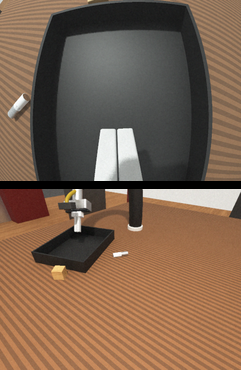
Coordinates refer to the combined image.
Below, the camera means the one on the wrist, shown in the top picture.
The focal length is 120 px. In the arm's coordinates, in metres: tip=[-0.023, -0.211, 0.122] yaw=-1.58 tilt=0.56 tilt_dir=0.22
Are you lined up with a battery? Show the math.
Battery: pixel (18, 105)
Going straight down, the gripper lands at: (123, 125)
Error right in the image ~ -0.191 m
Error up in the image ~ 0.023 m
Image right, in the arm's axes = (cos(yaw), sin(yaw)) = (cos(-1.58), sin(-1.58)) = (-0.009, -1.000)
Image up, in the arm's axes = (-sin(yaw), cos(yaw)) = (1.000, -0.009)
Move = error right * image right + error up * image up = -0.191 * (-0.009, -1.000) + 0.023 * (1.000, -0.009) = (0.025, 0.191) m
New position = tip + move = (-0.023, -0.211) + (0.025, 0.191) = (0.002, -0.020) m
Distance to move = sqrt(0.025**2 + 0.191**2) = 0.193 m
Lined up (within 0.02 m)? 0.193 >= 0.02, so no
